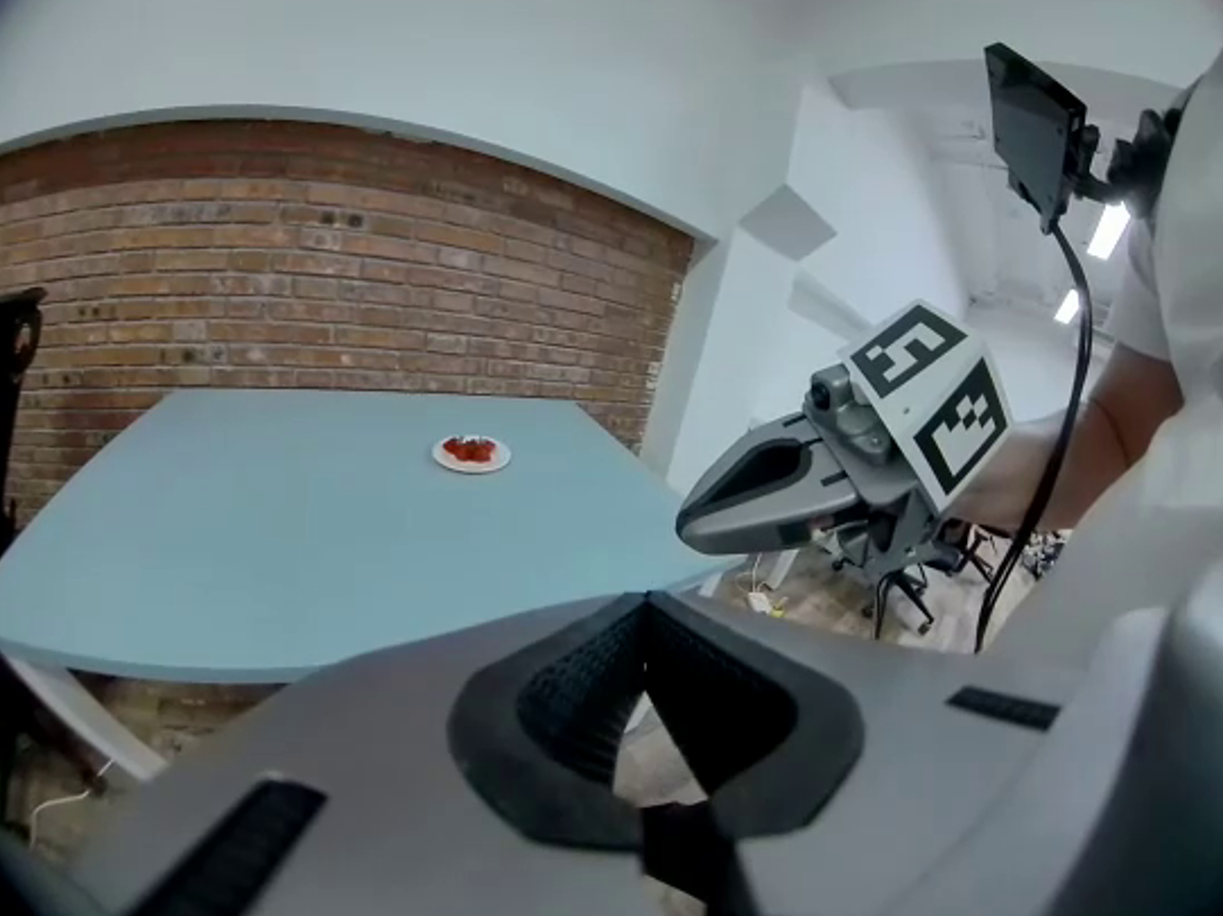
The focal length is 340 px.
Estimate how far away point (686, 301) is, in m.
1.229
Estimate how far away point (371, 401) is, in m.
0.739
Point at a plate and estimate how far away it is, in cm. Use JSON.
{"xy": [444, 458], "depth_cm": 59.1}
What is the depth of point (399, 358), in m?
0.807
